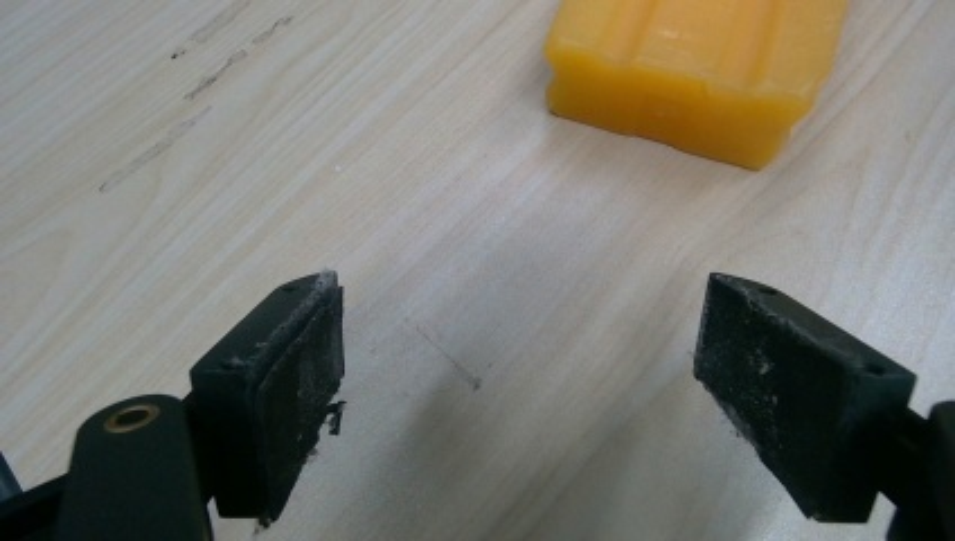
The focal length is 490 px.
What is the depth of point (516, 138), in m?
0.16
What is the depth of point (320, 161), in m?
0.17
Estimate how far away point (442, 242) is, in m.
0.15
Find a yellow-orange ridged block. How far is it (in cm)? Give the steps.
Position in the image: (694, 73)
Edges: (552, 84), (820, 84)
Size in pixels = 820 − 552 = 268 px
Physical size ≈ 6.7 cm
Depth = focal length × physical size / size in pixels = 490 × 6.7 / 268 = 12.2 cm
